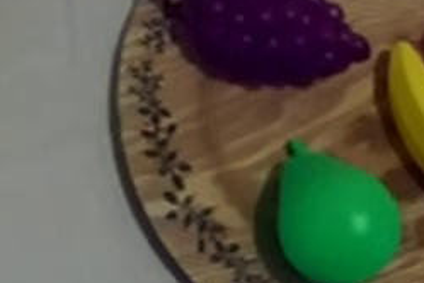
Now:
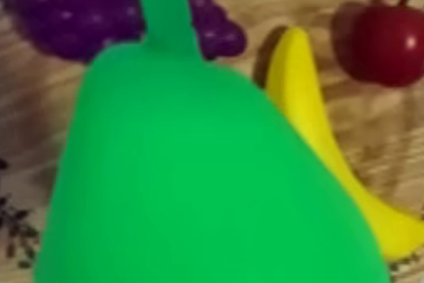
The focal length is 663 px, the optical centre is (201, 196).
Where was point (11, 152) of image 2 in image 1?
[191, 156]
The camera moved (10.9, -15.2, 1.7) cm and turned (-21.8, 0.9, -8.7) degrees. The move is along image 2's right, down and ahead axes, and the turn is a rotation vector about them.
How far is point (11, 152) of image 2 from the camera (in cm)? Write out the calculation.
In image 1: (191, 156)
Lens distortion: too large to triangulate
Estimated depth ≈ 35.8 cm
